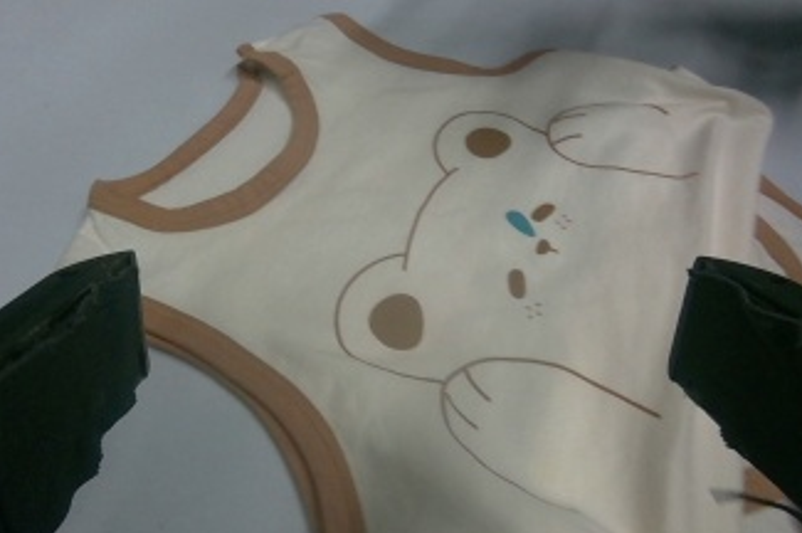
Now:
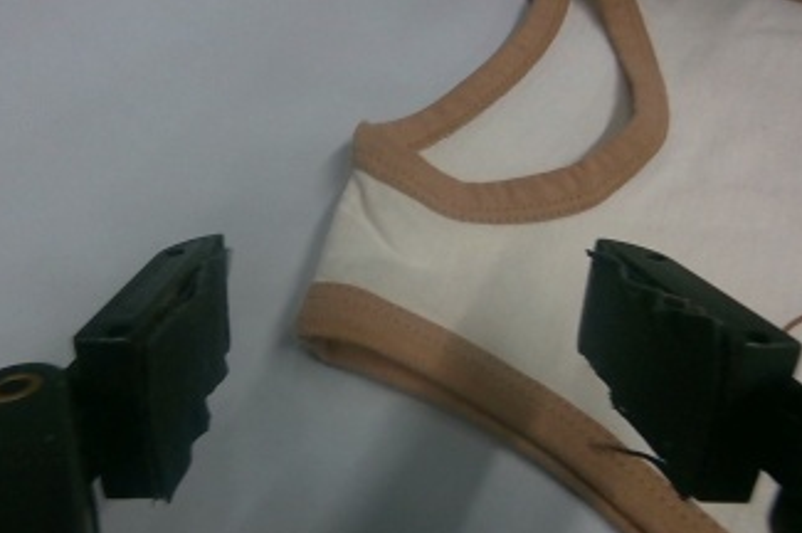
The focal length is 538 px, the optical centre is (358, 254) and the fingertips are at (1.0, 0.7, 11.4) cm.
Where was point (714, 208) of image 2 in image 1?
[333, 205]
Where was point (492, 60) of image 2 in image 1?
[199, 132]
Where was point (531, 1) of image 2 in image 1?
[238, 89]
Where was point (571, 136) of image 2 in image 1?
[247, 172]
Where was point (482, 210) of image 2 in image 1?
[176, 224]
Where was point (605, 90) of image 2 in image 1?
[280, 140]
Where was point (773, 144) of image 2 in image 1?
[384, 161]
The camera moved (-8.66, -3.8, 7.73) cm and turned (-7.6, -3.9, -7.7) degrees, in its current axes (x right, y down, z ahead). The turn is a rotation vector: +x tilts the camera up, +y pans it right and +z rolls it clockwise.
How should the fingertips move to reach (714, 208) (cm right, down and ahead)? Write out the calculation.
Same point in image 1: (333, 205)
Lens distortion: small
Without the rotation = (333, 205) rotated by (7.6, 3.9, 7.7) degrees = (381, 131)
Shift in x = 381 - 714 = -333 px
Pixels from centre = 381 - 358 = 23 px
Depth = (focal length * move right - pixels from centre * move ahead) / shift = (538 * (-8.66) - 23 * 7.73) / (-333) = (-4659.08 - 177.79) / (-333) = -4836.87 / (-333) = 14.5 cm
Right of the camera = (x - centre x) * depth / focal length = (714 - 358) * 14.5 / 538 = 9.6 cm
Down from the camera = (y - centre y) * depth / focal length = (208 - 254) * 14.5 / 538 = -1.2 cm
Offset = (right, down, depth) - fingertips = (9.6, -1.2, 14.5) - (1.0, 0.7, 11.4) = (8.6, -1.9, 3.1) cm
Would closing now pinch that exact spot? no
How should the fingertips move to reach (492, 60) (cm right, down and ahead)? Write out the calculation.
Same point in image 1: (199, 132)
Lens distortion: small
Without the rotation = (199, 132) rotated by (7.6, 3.9, 7.7) degrees = (255, 38)
Shift in x = 255 - 492 = -237 px
Pixels from centre = 255 - 358 = -103 px
Depth = (focal length * move right - pixels from centre * move ahead) / shift = (538 * (-8.66) - (-103) * 7.73) / (-237) = (-4659.08 - (-796.19)) / (-237) = -3862.89 / (-237) = 16.3 cm
Right of the camera = (x - centre x) * depth / focal length = (492 - 358) * 16.3 / 538 = 4.1 cm
Down from the camera = (y - centre y) * depth / focal length = (60 - 254) * 16.3 / 538 = -5.9 cm
Offset = (right, down, depth) - fingertips = (4.1, -5.9, 16.3) - (1.0, 0.7, 11.4) = (3.1, -6.6, 4.9) cm
Would closing now pinch that exact spot? no
